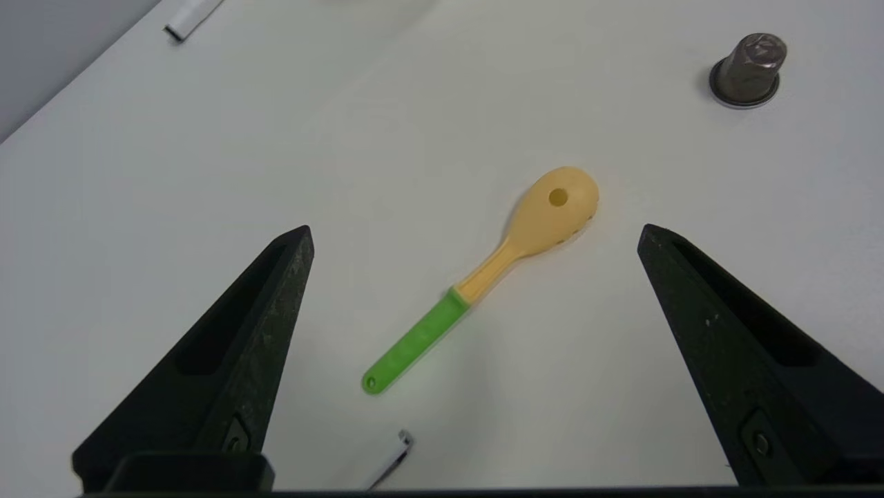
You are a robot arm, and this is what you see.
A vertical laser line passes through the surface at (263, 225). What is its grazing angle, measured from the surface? 90°
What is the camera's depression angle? 68°
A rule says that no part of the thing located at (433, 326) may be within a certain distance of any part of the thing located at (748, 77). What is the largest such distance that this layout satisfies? 7.3 in
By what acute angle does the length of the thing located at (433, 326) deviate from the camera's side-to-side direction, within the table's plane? 41°
